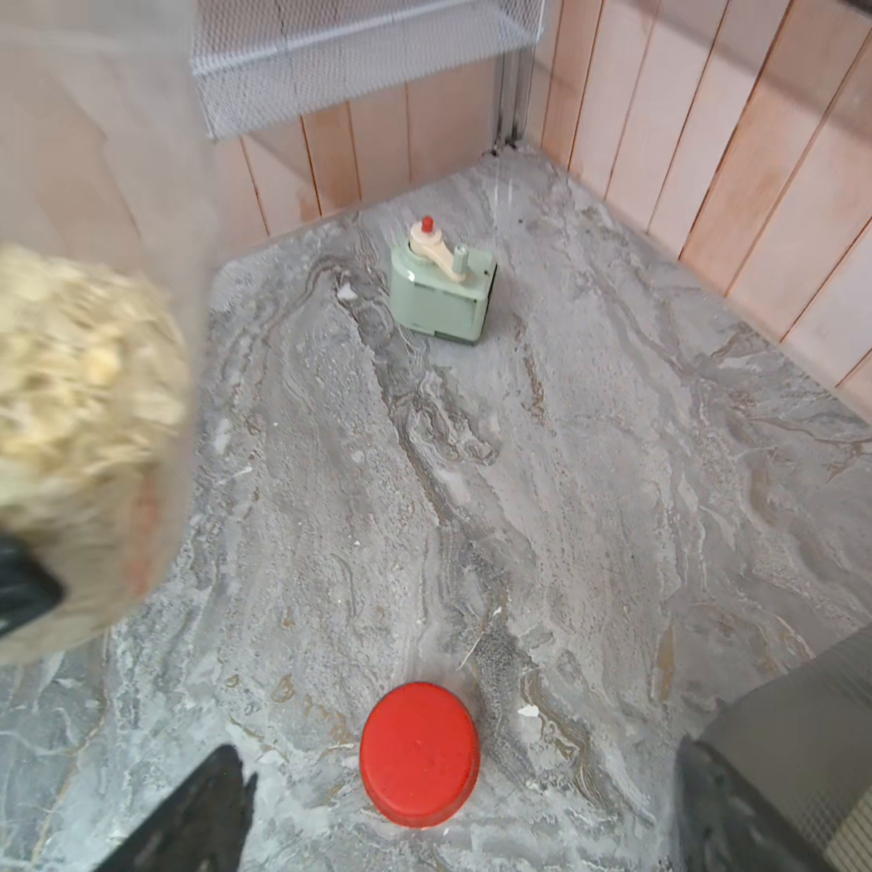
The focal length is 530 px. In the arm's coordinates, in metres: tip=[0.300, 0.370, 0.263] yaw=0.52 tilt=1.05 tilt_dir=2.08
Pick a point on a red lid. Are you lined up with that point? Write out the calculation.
Red lid: at (420, 754)
Where the gripper would land if it went straight down: (460, 827)
Error right in the picture ~ -0.023 m
Error up in the picture ~ 0.030 m
Picture right, in the arm's axes = (cos(yaw), sin(yaw)) = (cos(0.52), sin(0.52)) = (0.868, 0.497)
Picture up, in the arm's axes = (-sin(yaw), cos(yaw)) = (-0.497, 0.868)
Move = error right * picture right + error up * picture up = -0.023 * (0.868, 0.497) + 0.030 * (-0.497, 0.868) = (-0.035, 0.015) m
Goal = tip + move = (0.300, 0.370) + (-0.035, 0.015) = (0.265, 0.385) m
Distance to move = sqrt((-0.035)**2 + 0.015**2) = 0.038 m
Lined up (within 0.02 m)? 0.038 >= 0.02, so no
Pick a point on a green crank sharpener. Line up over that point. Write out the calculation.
Green crank sharpener: at (442, 283)
Where the gripper would land if it went straight down: (460, 827)
Error right in the picture ~ -0.021 m
Error up in the picture ~ 0.350 m
Picture right, in the arm's axes = (cos(yaw), sin(yaw)) = (cos(0.52), sin(0.52)) = (0.868, 0.497)
Picture up, in the arm's axes = (-sin(yaw), cos(yaw)) = (-0.497, 0.868)
Move = error right * picture right + error up * picture up = -0.021 * (0.868, 0.497) + 0.350 * (-0.497, 0.868) = (-0.192, 0.293) m
Goal = tip + move = (0.300, 0.370) + (-0.192, 0.293) = (0.108, 0.663) m
Distance to move = sqrt((-0.192)**2 + 0.293**2) = 0.350 m
Lined up to begin with (within 0.02 m)? 0.350 >= 0.02, so no
